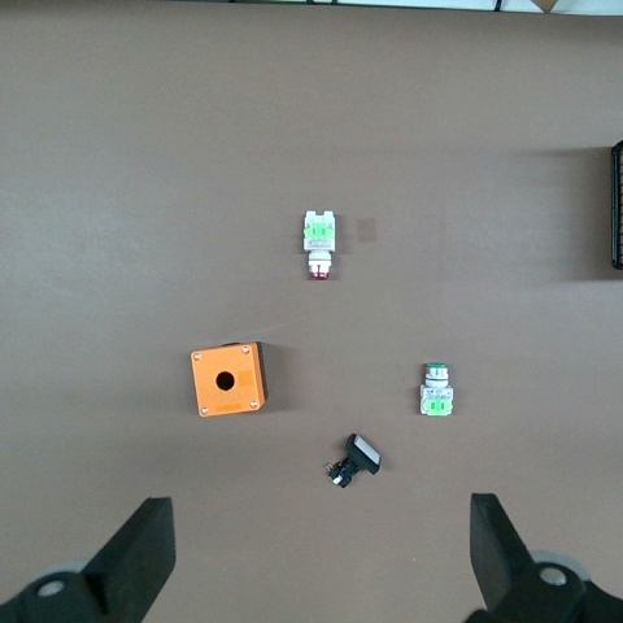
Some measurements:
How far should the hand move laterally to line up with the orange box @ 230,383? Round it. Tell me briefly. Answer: That's 0.14 m left.
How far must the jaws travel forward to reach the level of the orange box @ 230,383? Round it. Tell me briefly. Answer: About 0.42 m.
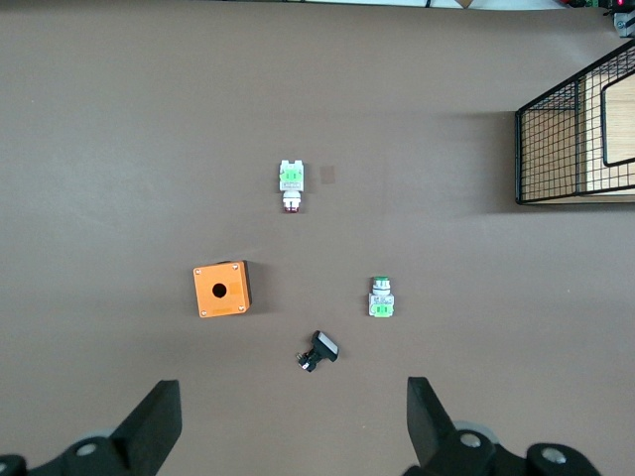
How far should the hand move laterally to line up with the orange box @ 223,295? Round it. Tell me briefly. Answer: That's 0.14 m left.
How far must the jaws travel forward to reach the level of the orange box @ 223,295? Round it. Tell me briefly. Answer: About 0.42 m.
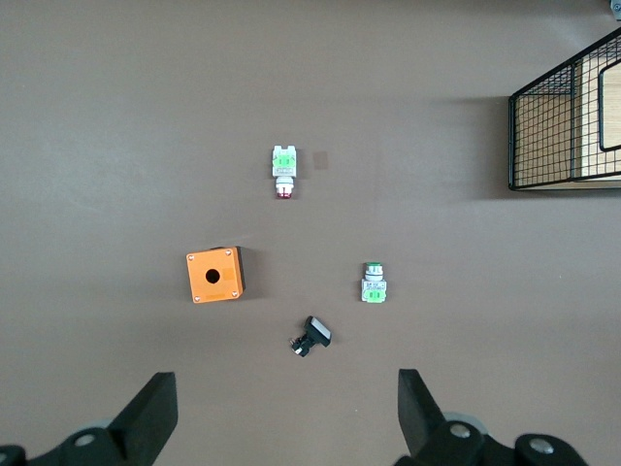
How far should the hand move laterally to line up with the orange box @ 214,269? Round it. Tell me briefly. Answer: That's 0.14 m left.
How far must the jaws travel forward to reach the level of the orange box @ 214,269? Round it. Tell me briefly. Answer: About 0.41 m.
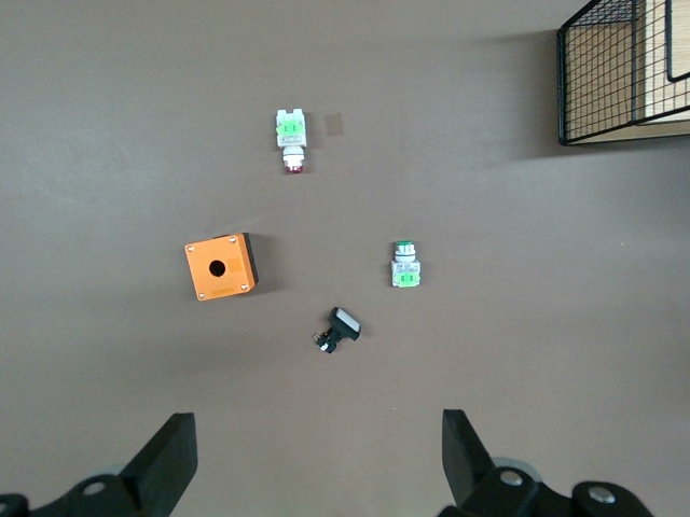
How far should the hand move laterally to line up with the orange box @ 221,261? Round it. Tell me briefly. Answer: That's 0.16 m left.
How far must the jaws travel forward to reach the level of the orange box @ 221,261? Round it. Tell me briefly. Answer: About 0.39 m.
